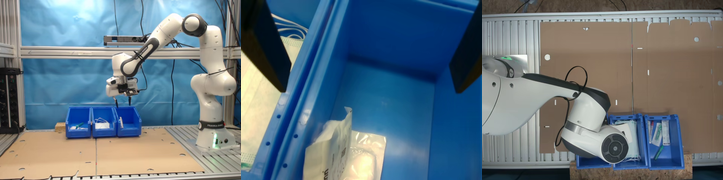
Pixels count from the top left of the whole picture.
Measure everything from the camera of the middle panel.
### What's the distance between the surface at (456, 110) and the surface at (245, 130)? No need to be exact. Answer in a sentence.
As the crow flies, the surface at (456, 110) to the surface at (245, 130) is 242 mm.

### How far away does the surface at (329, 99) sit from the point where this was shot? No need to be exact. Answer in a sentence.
The surface at (329, 99) sits 256 mm from the camera.

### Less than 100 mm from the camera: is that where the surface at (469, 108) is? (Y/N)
N

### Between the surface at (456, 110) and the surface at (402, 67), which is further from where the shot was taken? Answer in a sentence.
Of the pair the surface at (402, 67) and the surface at (456, 110), the one farther out is the surface at (402, 67).

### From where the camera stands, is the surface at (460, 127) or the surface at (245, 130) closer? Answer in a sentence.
Of the surface at (460, 127) and the surface at (245, 130), the camera is closer to the surface at (460, 127).

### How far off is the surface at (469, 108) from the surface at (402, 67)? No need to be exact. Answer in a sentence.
A straight line from the surface at (402, 67) to the surface at (469, 108) would be 139 mm long.

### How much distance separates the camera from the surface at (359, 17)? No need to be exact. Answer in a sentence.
The surface at (359, 17) is at a depth of 286 mm.

